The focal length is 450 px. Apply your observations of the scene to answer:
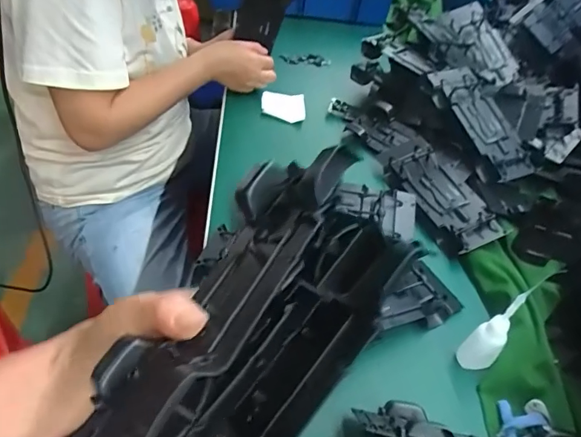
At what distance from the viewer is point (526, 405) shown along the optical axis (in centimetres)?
39.7

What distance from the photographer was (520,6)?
813 millimetres

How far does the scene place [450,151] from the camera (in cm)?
64.7

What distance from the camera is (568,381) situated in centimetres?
40.9

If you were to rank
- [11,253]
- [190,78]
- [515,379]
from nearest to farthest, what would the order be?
[515,379] → [190,78] → [11,253]

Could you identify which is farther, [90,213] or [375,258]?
[90,213]

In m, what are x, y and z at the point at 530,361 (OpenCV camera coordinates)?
(0.227, 0.134, 0.425)

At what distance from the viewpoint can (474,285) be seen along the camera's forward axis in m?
0.499

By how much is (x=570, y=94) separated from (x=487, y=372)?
0.464 metres

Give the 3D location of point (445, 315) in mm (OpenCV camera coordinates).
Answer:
(160, 100, 466)

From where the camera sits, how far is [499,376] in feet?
1.374

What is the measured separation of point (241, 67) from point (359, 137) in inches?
8.30

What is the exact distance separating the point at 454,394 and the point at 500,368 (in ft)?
0.171

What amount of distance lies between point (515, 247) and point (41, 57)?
0.609 metres

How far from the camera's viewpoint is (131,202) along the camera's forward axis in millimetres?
746

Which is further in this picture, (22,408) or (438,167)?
(438,167)

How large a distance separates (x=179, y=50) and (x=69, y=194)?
0.296 m

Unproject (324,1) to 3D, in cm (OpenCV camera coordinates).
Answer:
(7.7, -48.3, 100.7)

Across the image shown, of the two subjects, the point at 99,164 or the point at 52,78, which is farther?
the point at 99,164

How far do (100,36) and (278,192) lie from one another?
0.420 meters

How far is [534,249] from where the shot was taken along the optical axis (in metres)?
0.520

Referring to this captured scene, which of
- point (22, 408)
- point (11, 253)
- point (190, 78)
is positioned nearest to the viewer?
point (22, 408)

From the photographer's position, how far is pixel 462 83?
0.654 meters
